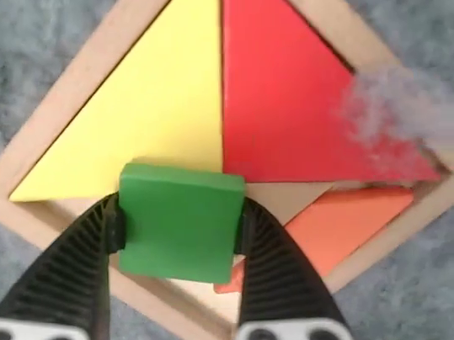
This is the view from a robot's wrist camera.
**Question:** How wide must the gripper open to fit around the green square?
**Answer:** 3.4 centimetres

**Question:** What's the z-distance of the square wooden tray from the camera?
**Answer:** 15.1 centimetres

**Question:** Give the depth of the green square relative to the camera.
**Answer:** 11.3 centimetres

